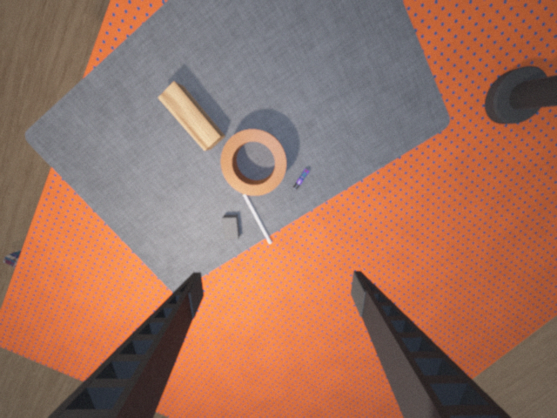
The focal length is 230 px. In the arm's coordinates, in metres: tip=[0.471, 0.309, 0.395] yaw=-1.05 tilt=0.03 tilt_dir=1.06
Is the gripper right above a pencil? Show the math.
Pencil: at (257, 218)
Going straight down, the gripper lands at: (279, 179)
Offset right in the picture ≈ -0.047 m
Offset up in the picture ≈ -0.088 m
Picture right, in the arm's axes = (cos(yaw), sin(yaw)) = (cos(-1.05), sin(-1.05)) = (0.498, -0.867)
Picture up, in the arm's axes = (-sin(yaw), cos(yaw)) = (0.867, 0.498)
Move = offset right × picture right + offset up × picture up = -0.047 × (0.498, -0.867) + (-0.088) × (0.867, 0.498) = (-0.100, -0.003) m
Target = tip + move = (0.471, 0.309) + (-0.100, -0.003) = (0.371, 0.306) m
Length of the move = √((-0.100)² + (-0.003)²) = 0.100 m
Lined up (within 0.02 m)? 0.100 ≥ 0.02, so no
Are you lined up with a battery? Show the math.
Battery: at (301, 178)
Going straight down, the gripper lands at: (279, 179)
Offset right in the picture ≈ 0.042 m
Offset up in the picture ≈ -0.006 m
Picture right, in the arm's axes = (cos(yaw), sin(yaw)) = (cos(-1.05), sin(-1.05)) = (0.498, -0.867)
Picture up, in the arm's axes = (-sin(yaw), cos(yaw)) = (0.867, 0.498)
Move = offset right × picture right + offset up × picture up = 0.042 × (0.498, -0.867) + (-0.006) × (0.867, 0.498) = (0.016, -0.039) m
Target = tip + move = (0.471, 0.309) + (0.016, -0.039) = (0.487, 0.270) m
Length of the move = √(0.016² + (-0.039)²) = 0.042 m
Lined up (within 0.02 m)? 0.042 ≥ 0.02, so no
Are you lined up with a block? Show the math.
Block: at (231, 226)
Going straight down, the gripper lands at: (279, 179)
Offset right in the picture ≈ -0.100 m
Offset up in the picture ≈ -0.103 m
Picture right, in the arm's axes = (cos(yaw), sin(yaw)) = (cos(-1.05), sin(-1.05)) = (0.498, -0.867)
Picture up, in the arm's axes = (-sin(yaw), cos(yaw)) = (0.867, 0.498)
Move = offset right × picture right + offset up × picture up = -0.100 × (0.498, -0.867) + (-0.103) × (0.867, 0.498) = (-0.139, 0.035) m
Target = tip + move = (0.471, 0.309) + (-0.139, 0.035) = (0.332, 0.344) m
Length of the move = √((-0.139)² + 0.035²) = 0.143 m
Lined up (within 0.02 m)? 0.143 ≥ 0.02, so no
